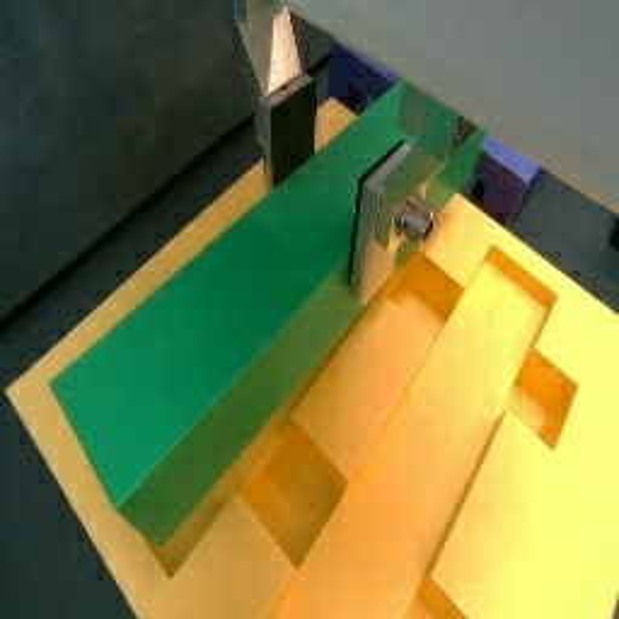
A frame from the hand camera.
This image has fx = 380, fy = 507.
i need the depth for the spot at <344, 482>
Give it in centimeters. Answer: 16.2 centimeters
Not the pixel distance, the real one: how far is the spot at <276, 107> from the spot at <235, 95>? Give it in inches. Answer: 8.5 inches
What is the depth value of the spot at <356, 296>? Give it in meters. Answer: 0.132 meters
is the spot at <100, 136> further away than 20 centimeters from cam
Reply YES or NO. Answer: YES
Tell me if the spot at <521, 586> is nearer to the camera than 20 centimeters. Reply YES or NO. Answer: YES
